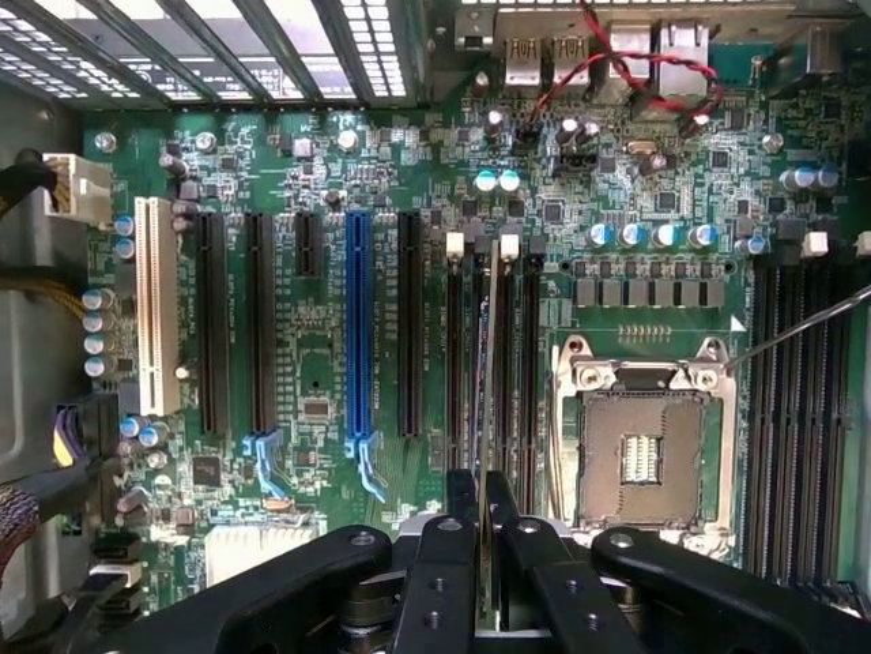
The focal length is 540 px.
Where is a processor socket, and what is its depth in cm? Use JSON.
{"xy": [640, 450], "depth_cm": 22.1}
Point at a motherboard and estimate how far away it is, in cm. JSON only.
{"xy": [325, 164], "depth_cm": 21.8}
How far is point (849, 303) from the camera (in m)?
0.157
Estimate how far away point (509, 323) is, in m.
0.214
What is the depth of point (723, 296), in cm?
21.1
